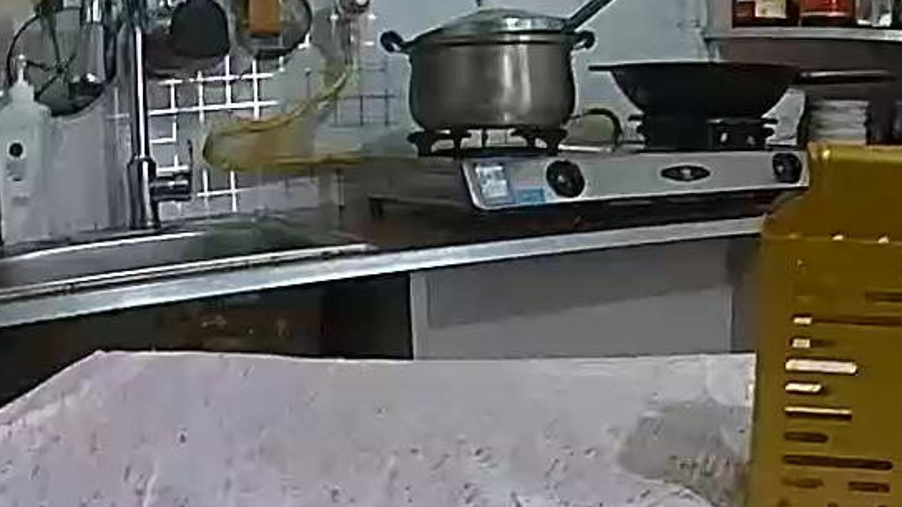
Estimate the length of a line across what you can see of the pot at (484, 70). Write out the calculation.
True span ≈ 17.9 cm
Edge pixels: (507, 9), (537, 130)
Span in pixels = sqrt((537 - 507)^2 + (130 - 9)^2) = 125 px
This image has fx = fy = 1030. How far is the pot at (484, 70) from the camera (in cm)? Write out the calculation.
Distance = focal length * true span / span in pixels = 1030 * 17.9 / 125 = 147.5 cm
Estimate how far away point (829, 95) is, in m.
2.09
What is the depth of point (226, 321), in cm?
117.0
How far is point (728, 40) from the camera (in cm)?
204.0
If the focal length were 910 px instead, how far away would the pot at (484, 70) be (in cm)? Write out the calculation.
Distance = focal length * true span / span in pixels = 910 * 17.9 / 125 = 130.3 cm
